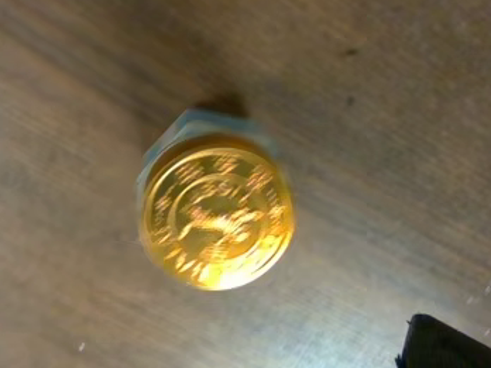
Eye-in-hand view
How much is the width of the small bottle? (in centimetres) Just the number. 3.7
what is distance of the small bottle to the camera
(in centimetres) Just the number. 10.9
